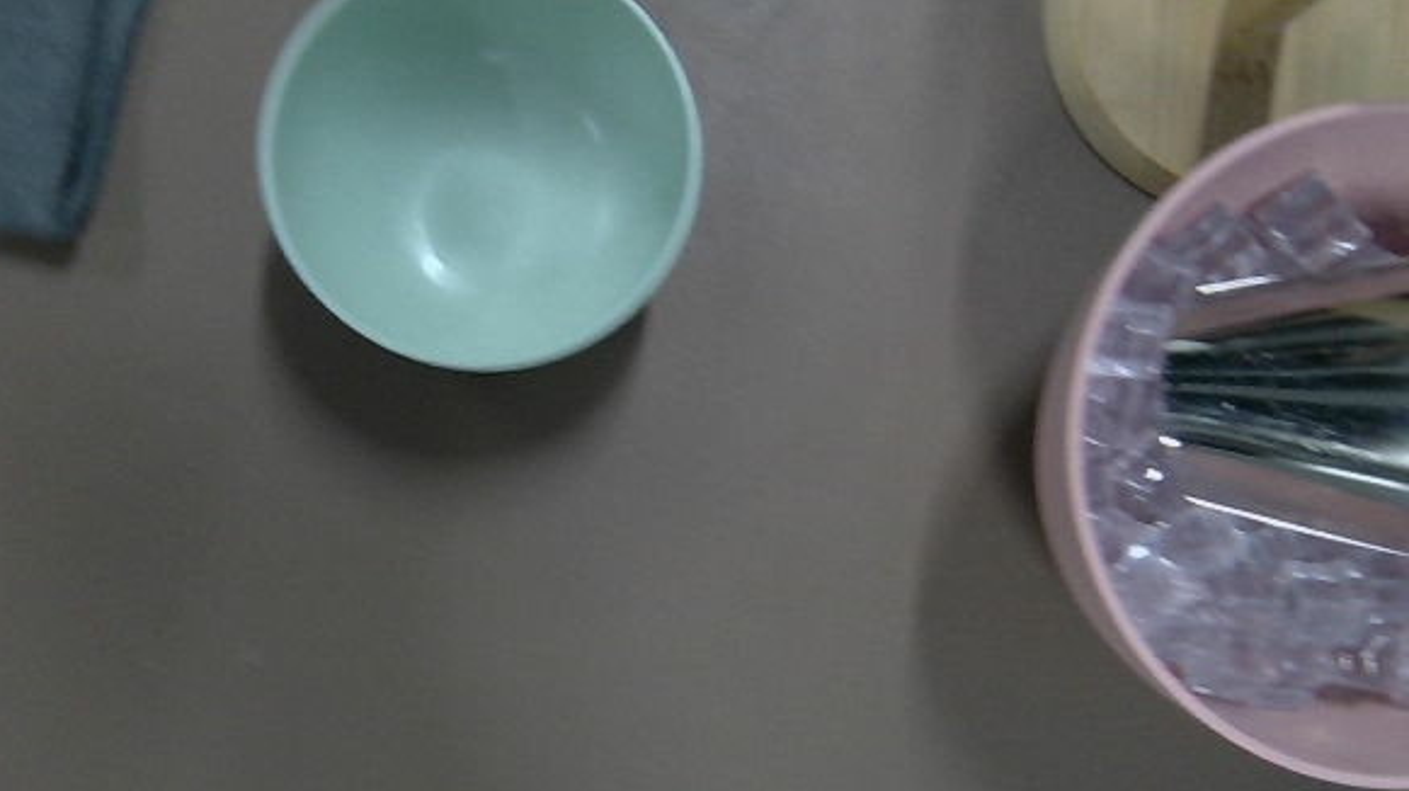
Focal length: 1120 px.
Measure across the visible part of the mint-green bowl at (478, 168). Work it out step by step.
True span: about 13.6 cm
Edges: (258, 166), (702, 166)
Span in pixels = 702 - 258 = 444 px
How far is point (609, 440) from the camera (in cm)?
39.8
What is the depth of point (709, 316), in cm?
40.1
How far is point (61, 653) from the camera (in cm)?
38.6
